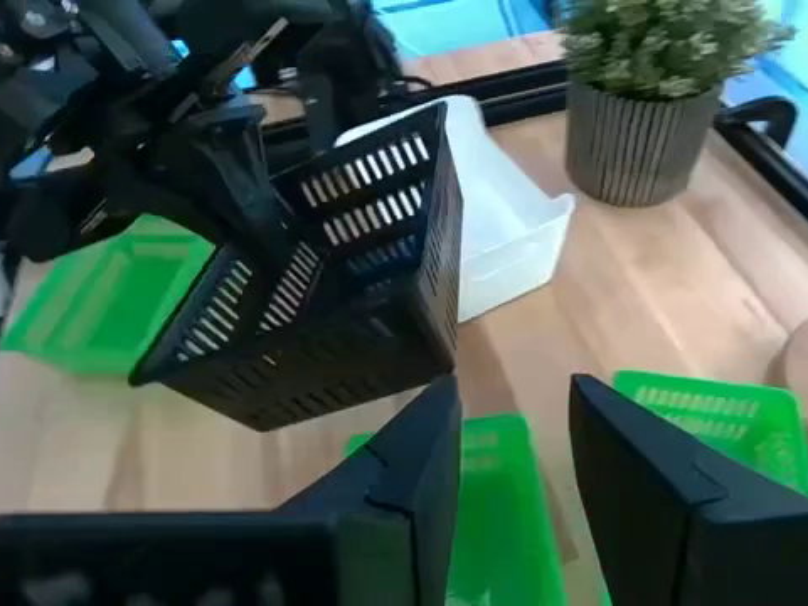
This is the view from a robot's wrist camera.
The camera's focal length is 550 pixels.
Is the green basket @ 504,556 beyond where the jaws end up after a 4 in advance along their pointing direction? yes
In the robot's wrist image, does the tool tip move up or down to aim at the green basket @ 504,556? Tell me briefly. Going by the hand-eye camera, the hand must shift toward the green basket @ 504,556 down.
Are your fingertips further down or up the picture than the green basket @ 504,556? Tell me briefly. In the picture, the fingertips appear further up.
